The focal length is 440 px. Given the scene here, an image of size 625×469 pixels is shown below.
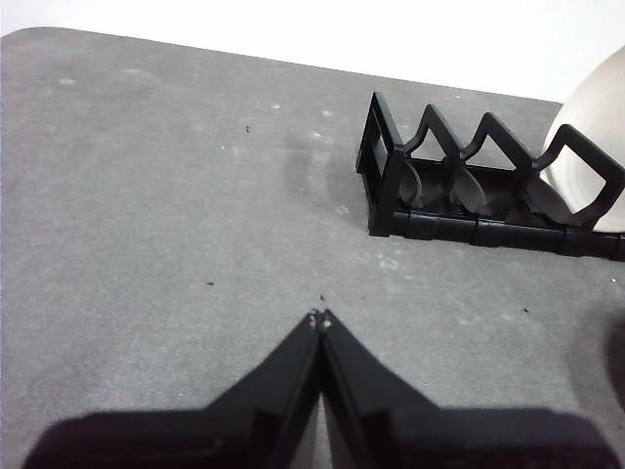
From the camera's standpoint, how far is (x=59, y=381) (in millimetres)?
218

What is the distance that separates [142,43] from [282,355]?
0.680 metres

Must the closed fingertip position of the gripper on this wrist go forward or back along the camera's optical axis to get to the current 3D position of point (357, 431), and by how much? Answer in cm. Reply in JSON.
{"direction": "back", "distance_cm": 5.0}

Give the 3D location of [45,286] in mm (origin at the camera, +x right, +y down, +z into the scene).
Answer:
(-162, 30, 263)

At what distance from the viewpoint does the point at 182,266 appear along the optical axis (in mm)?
295

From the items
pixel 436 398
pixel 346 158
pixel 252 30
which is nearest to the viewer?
pixel 436 398

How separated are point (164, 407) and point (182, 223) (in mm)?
150

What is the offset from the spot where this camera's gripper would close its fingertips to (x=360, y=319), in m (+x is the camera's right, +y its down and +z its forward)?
(0.025, 0.025, 0.160)

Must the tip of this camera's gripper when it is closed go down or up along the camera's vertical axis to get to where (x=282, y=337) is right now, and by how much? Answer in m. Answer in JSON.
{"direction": "down", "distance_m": 0.031}

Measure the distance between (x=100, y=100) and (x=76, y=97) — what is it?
2.3 cm

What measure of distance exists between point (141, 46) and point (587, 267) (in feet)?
2.056

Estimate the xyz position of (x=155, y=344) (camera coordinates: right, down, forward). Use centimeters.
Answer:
(-9.0, 6.0, 24.4)

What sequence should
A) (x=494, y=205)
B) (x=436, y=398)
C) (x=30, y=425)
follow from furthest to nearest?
1. (x=494, y=205)
2. (x=436, y=398)
3. (x=30, y=425)

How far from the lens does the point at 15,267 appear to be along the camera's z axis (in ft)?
0.890

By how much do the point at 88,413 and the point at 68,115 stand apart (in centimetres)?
33.3

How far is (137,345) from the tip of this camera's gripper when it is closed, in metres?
0.158

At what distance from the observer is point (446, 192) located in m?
0.410

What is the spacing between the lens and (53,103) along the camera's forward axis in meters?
0.452

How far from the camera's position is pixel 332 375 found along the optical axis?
97mm

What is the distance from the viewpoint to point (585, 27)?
685mm

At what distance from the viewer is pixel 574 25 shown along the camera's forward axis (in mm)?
684

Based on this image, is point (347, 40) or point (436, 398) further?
point (347, 40)

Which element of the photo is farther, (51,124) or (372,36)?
(372,36)

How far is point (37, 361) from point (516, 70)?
0.755m

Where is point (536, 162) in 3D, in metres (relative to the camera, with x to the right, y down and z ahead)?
(0.164, -0.055, 0.337)

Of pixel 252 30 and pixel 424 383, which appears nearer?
pixel 424 383

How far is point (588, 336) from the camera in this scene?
304 mm
